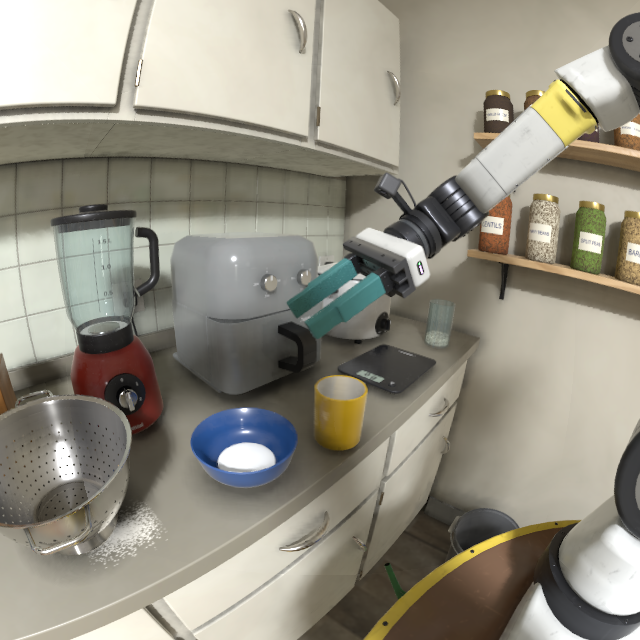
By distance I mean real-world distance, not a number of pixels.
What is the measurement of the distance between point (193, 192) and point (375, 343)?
672mm

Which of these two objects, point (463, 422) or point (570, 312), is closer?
point (570, 312)

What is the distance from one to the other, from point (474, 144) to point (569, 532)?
3.509ft

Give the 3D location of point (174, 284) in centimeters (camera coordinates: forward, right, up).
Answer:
(65.0, -31.3, 7.6)

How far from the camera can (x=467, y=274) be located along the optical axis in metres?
1.013

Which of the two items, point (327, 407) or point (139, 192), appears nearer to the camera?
point (327, 407)

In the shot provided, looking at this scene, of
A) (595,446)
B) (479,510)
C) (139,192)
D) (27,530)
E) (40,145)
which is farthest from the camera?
(479,510)

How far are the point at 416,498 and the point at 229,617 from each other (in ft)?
2.837

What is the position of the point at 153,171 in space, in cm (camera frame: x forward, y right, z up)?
(68.9, -42.1, 37.6)

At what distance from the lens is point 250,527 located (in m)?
0.335

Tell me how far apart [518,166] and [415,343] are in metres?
0.696

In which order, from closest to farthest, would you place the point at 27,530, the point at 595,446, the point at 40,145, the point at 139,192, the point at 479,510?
1. the point at 27,530
2. the point at 40,145
3. the point at 139,192
4. the point at 595,446
5. the point at 479,510

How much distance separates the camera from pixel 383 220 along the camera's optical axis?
3.887ft

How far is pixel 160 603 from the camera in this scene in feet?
0.938

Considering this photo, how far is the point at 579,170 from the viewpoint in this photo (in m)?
0.677

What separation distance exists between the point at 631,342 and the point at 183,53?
1.314 m

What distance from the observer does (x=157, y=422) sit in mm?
518

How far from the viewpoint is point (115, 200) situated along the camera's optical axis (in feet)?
2.094

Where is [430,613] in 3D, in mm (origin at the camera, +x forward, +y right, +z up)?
(225, 115, -304)

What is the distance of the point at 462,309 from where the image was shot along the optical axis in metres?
1.051

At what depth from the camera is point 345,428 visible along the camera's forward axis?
1.545 ft

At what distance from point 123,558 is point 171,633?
234 mm

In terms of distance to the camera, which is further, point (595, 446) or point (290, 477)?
point (595, 446)
